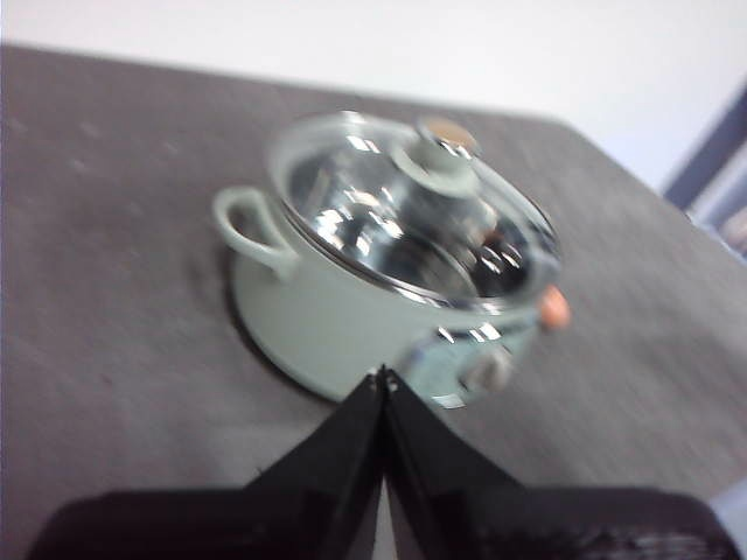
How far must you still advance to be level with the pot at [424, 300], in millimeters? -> approximately 182 millimeters
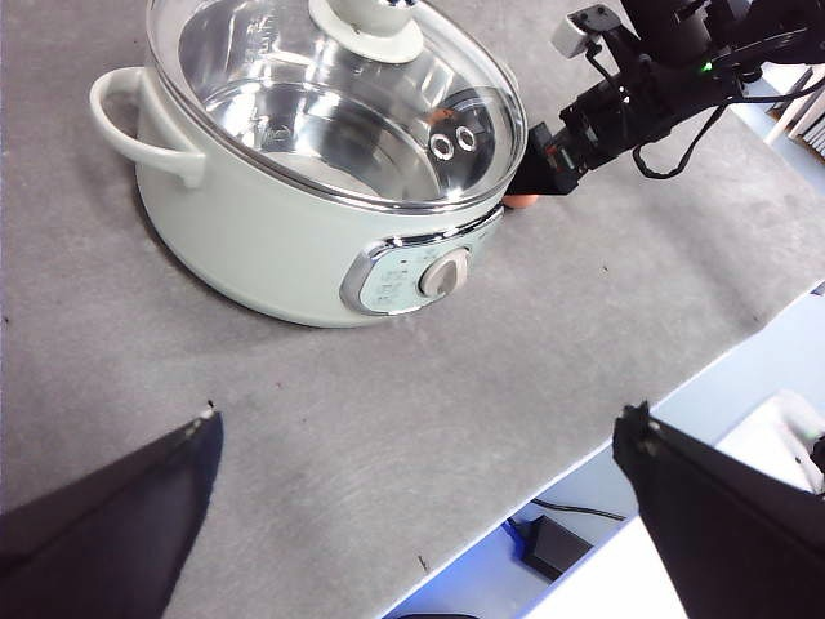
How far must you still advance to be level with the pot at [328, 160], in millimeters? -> approximately 393 millimeters
